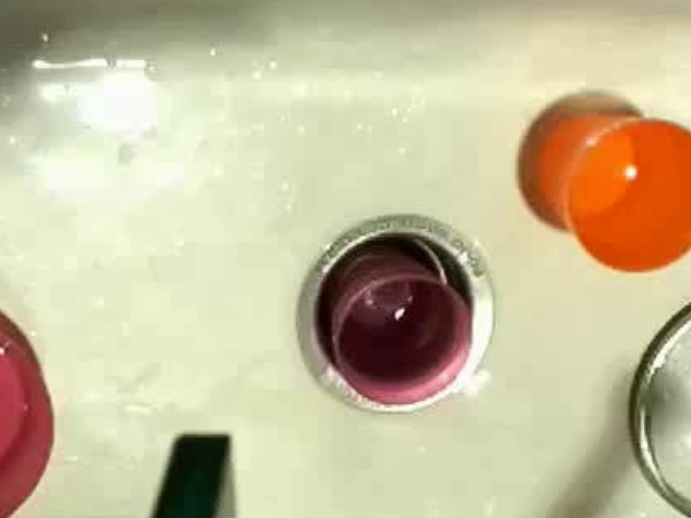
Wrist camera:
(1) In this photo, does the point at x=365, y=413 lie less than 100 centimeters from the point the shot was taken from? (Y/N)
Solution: Y
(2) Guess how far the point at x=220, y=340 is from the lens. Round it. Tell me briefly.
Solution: The point at x=220, y=340 sits about 66 centimeters away.
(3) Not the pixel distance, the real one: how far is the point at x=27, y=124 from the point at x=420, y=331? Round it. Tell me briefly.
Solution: approx 23 centimeters
